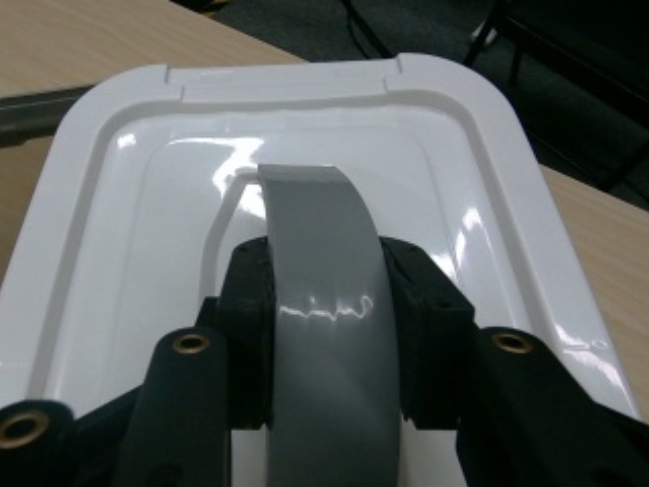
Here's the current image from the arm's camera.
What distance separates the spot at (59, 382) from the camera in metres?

Estimated at 0.127 meters.

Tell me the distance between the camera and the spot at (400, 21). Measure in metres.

I'd estimate 1.616 meters.

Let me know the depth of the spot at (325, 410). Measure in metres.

It's 0.082 meters away.

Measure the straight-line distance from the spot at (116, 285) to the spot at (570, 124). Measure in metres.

Best guess: 1.523 meters.

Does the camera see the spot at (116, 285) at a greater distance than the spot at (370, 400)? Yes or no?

Yes

